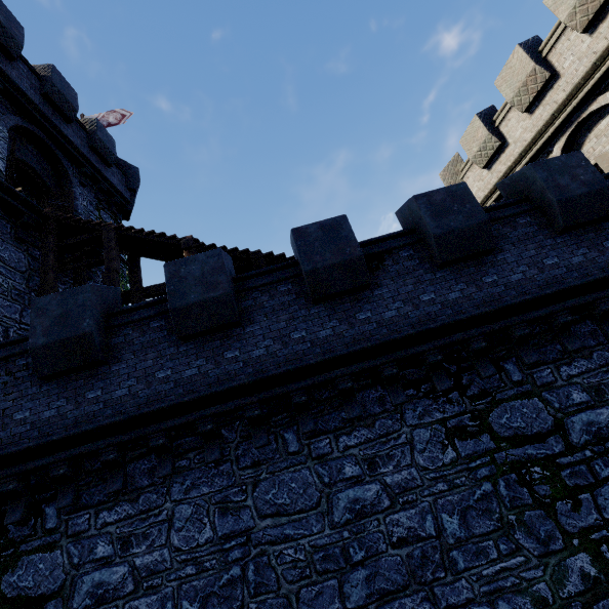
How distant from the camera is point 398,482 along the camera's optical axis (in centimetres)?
633

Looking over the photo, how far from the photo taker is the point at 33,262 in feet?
35.3

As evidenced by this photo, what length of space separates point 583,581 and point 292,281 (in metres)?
7.74

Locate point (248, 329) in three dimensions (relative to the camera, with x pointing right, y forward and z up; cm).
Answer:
(-124, 728, -56)

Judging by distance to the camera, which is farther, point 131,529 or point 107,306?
point 107,306

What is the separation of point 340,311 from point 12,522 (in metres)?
7.73

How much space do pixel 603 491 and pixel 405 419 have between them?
3.78m

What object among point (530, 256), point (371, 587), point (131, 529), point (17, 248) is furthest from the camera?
point (17, 248)

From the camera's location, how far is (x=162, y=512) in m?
6.40

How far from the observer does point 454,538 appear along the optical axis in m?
5.90

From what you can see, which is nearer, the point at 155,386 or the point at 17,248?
the point at 155,386

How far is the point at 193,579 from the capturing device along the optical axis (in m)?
5.92

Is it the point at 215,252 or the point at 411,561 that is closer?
the point at 411,561

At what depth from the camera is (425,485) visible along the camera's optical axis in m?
6.28

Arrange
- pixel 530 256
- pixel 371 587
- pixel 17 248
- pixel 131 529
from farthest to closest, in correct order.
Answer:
pixel 17 248
pixel 530 256
pixel 131 529
pixel 371 587

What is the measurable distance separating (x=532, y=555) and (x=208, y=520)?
6.00 m

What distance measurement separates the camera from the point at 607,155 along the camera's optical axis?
903 cm

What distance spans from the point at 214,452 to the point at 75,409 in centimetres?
307

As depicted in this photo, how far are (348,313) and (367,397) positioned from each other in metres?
1.87

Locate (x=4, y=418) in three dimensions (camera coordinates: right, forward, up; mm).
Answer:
(-6251, 6840, -2391)

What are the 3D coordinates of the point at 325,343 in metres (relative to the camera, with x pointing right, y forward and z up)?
(0.46, 7.04, -0.86)

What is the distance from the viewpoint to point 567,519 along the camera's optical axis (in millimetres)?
5909

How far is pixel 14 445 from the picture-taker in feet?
21.7
